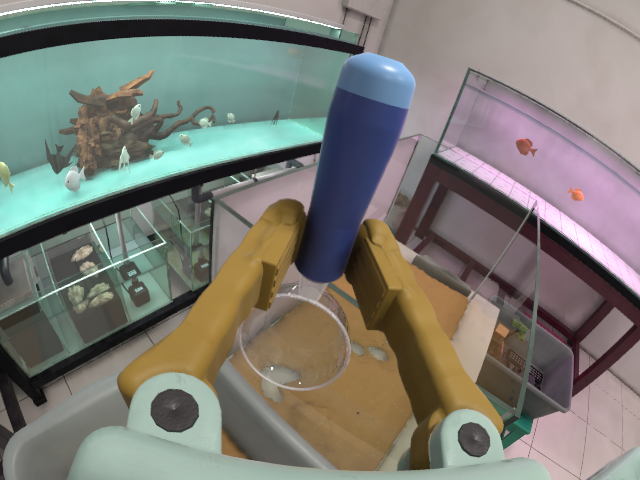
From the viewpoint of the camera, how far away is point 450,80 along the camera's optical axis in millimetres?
1662

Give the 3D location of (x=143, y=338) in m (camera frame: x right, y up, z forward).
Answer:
(-0.688, -0.384, 1.065)

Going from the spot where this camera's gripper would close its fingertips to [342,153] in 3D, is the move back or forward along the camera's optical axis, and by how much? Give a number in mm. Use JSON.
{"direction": "back", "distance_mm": 36}

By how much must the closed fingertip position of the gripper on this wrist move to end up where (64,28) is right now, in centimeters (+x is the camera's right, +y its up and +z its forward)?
(-46.7, 38.5, 21.5)

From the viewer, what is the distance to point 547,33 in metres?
1.170

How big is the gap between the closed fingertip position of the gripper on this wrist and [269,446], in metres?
0.343

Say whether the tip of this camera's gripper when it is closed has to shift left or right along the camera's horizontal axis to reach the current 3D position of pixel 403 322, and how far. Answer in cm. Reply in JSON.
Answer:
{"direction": "right", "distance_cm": 2.4}

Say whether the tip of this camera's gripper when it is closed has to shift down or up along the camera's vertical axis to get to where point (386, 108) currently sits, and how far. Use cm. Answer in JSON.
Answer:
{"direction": "up", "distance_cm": 4.0}

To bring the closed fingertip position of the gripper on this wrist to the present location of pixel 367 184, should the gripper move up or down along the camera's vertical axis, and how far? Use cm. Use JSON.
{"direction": "up", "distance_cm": 1.9}

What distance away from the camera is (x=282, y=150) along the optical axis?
42.81 inches

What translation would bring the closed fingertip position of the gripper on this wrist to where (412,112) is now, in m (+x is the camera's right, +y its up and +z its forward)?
(0.603, 0.834, 1.769)

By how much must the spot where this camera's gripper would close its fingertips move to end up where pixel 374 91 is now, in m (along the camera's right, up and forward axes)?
(0.014, 0.044, -0.049)

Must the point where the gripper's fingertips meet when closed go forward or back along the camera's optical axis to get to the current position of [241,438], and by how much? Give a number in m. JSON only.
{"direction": "forward", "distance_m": 0.250}

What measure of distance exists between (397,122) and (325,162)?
2.8 cm

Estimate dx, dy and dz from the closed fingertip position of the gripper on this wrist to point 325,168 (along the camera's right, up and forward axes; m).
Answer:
(-0.001, 0.024, -0.029)

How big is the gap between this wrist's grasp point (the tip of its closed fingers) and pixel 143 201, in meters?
0.772

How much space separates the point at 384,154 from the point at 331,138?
18mm

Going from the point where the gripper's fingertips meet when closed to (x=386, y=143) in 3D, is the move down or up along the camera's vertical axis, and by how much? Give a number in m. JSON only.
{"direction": "up", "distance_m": 0.031}

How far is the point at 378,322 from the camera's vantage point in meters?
0.109

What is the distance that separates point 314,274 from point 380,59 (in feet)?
0.275
